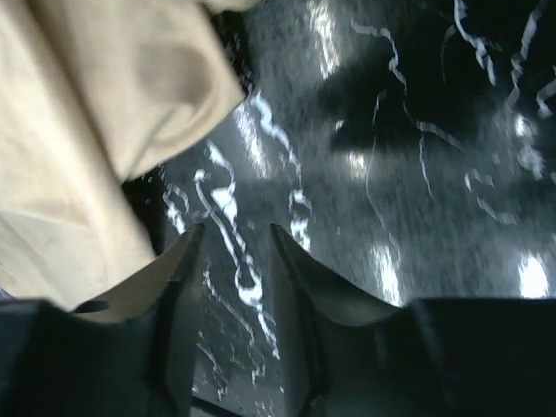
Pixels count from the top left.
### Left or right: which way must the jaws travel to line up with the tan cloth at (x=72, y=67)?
Looks like left.

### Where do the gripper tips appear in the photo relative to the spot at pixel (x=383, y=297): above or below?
In the photo, the gripper tips are above the spot at pixel (x=383, y=297).

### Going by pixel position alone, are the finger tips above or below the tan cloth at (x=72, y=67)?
The finger tips appear below the tan cloth at (x=72, y=67) in the picture.

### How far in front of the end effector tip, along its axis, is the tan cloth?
Something like 2.8 in.

